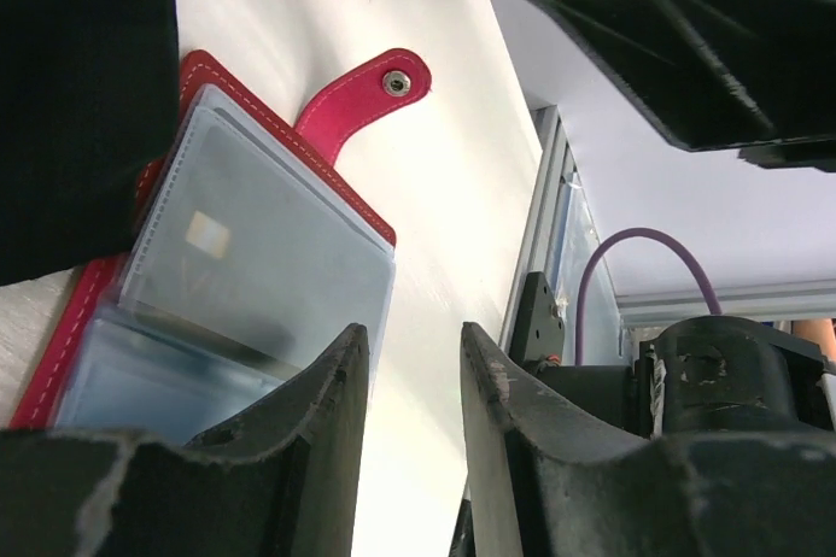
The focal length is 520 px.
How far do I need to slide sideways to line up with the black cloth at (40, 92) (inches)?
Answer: left 2.7 inches
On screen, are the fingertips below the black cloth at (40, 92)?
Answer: yes
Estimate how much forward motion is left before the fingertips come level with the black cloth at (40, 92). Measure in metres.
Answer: about 0.005 metres
